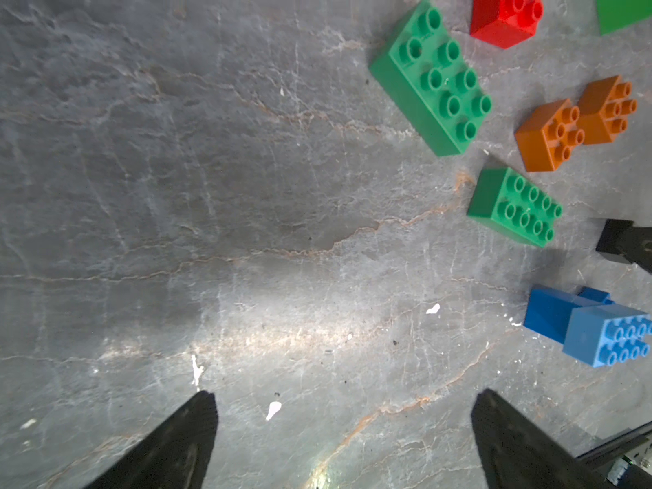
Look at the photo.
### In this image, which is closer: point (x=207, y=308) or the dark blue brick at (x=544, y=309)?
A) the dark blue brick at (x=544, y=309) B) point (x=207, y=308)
B) point (x=207, y=308)

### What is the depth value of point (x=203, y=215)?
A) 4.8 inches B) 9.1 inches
A) 4.8 inches

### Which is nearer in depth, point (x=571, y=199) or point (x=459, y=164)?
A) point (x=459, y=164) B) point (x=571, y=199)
A) point (x=459, y=164)

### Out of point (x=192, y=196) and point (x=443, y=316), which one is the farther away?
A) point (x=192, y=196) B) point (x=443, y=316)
B) point (x=443, y=316)

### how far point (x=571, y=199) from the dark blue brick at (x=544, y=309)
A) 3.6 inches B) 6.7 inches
A) 3.6 inches

